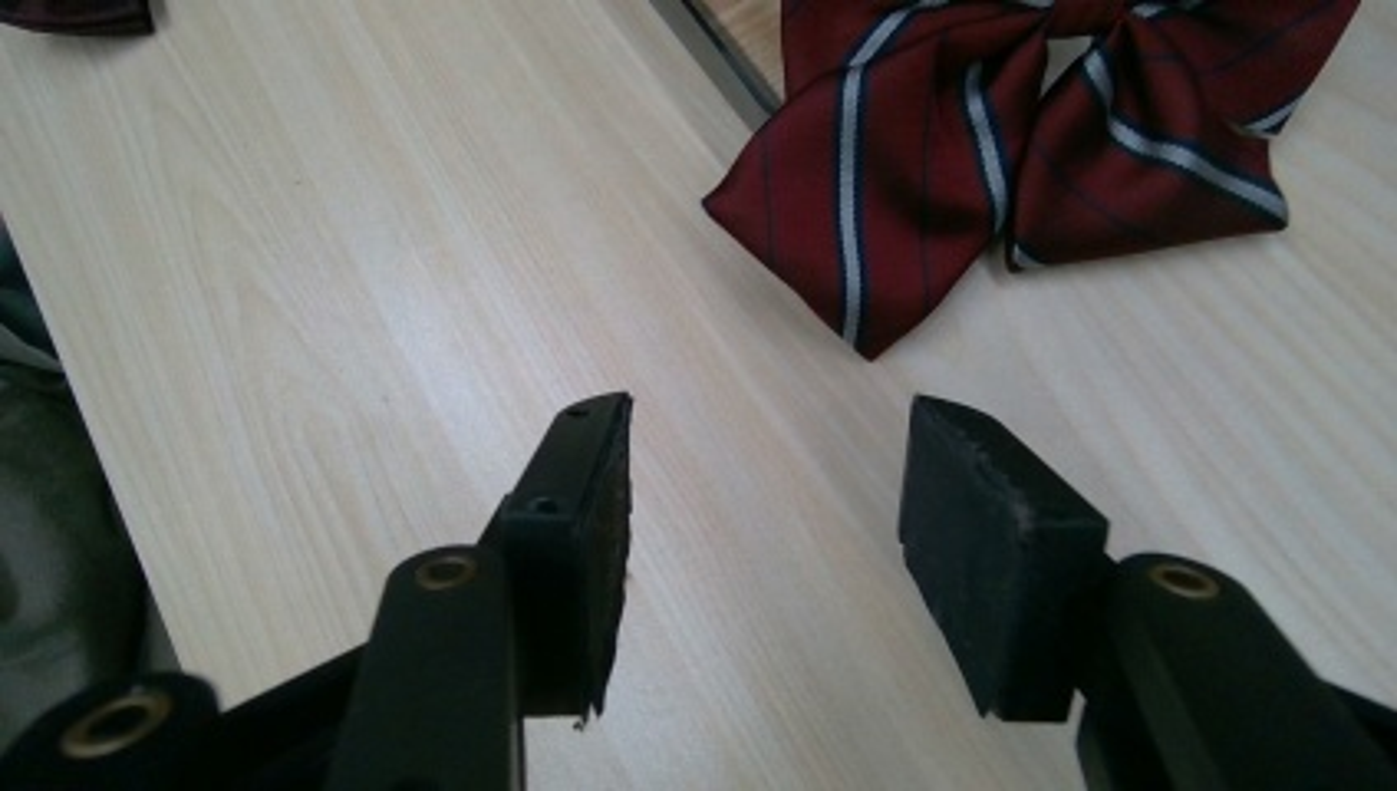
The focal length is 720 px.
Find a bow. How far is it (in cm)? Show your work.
Location: (917, 156)
Edge pixels: (726, 179), (1273, 179)
Size in the image = 1273 − 726 = 547 px
True size ≈ 13.2 cm
Distance = focal length × true size ÷ size in the image = 720 × 13.2 ÷ 547 = 17.4 cm
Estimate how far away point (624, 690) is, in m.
0.190
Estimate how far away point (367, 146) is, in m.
0.230
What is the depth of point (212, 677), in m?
0.209
